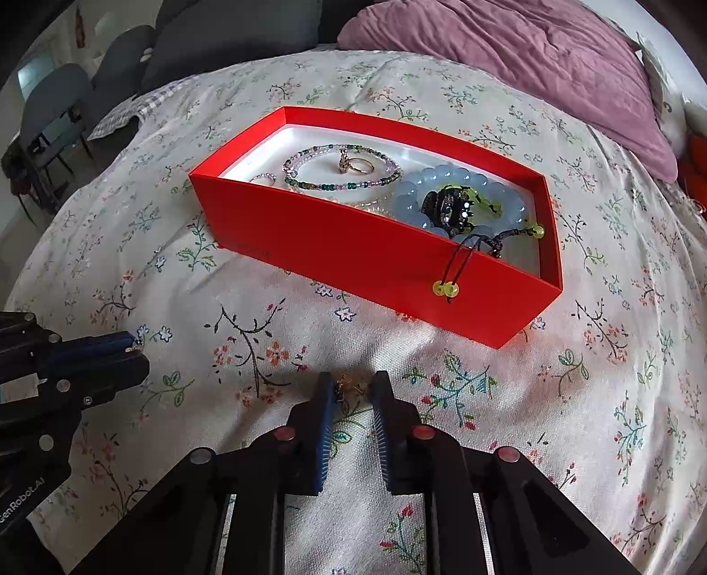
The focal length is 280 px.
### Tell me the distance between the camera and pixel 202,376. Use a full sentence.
Pixel 202,376 is at a depth of 11.8 centimetres.

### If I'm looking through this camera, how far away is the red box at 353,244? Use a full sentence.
Along the camera's viewing axis, the red box at 353,244 is 11.3 centimetres out.

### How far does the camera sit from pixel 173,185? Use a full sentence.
The depth of pixel 173,185 is 20.0 centimetres.

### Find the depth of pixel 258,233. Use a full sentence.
Along the camera's viewing axis, pixel 258,233 is 13.5 centimetres out.

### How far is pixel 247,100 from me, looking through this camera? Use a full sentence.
The camera depth at pixel 247,100 is 31.9 centimetres.

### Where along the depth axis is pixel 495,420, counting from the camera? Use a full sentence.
The distance from the camera to pixel 495,420 is 10.3 centimetres.

